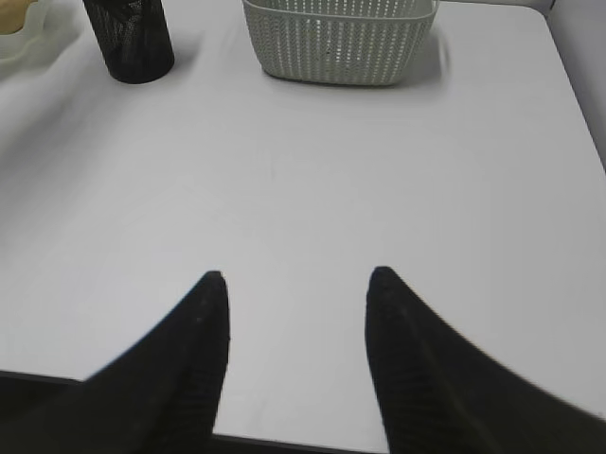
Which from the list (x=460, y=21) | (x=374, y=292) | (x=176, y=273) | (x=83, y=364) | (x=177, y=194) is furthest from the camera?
(x=460, y=21)

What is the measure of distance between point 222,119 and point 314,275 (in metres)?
0.203

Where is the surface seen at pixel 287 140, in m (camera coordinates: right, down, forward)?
(-0.017, -0.069, 0.457)

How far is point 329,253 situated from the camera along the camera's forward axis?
0.379 metres

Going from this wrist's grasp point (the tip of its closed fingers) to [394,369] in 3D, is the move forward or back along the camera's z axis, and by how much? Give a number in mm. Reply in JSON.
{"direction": "back", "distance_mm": 25}

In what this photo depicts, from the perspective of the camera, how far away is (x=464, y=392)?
6.9 cm

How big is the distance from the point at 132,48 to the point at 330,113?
21.7cm

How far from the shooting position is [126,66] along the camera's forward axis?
0.498m

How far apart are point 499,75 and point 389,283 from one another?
482 mm

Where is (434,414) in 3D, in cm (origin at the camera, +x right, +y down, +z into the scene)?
(2.0, 3.1, 7.2)

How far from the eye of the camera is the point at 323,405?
0.308 meters

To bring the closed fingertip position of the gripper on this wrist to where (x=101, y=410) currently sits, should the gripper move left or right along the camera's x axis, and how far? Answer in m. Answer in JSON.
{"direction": "left", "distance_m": 0.026}

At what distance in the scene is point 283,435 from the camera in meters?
0.298

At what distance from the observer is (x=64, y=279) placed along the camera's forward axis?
1.200 feet

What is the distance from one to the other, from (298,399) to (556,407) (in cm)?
26.7

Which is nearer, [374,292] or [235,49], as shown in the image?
[374,292]

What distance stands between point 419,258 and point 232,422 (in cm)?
18.6

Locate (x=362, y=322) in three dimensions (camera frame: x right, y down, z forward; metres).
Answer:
(0.042, 0.083, 0.343)

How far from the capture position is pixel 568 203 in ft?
1.340

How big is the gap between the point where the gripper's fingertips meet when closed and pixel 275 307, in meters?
0.235

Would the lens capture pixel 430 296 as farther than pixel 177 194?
No

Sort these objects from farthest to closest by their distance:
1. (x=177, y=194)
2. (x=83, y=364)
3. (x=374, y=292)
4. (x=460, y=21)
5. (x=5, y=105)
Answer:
(x=460, y=21) → (x=5, y=105) → (x=177, y=194) → (x=83, y=364) → (x=374, y=292)

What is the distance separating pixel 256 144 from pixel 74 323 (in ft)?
0.726

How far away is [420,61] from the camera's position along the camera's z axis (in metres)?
0.532

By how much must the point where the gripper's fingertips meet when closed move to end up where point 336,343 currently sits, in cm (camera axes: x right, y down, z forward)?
(2.4, 7.1, 21.2)

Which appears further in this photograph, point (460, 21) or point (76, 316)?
point (460, 21)

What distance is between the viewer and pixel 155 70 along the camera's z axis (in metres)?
0.510
